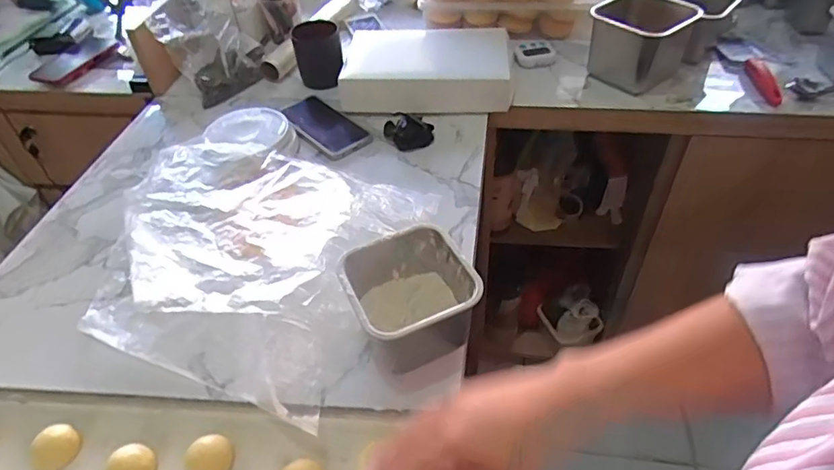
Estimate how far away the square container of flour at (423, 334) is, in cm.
53.0
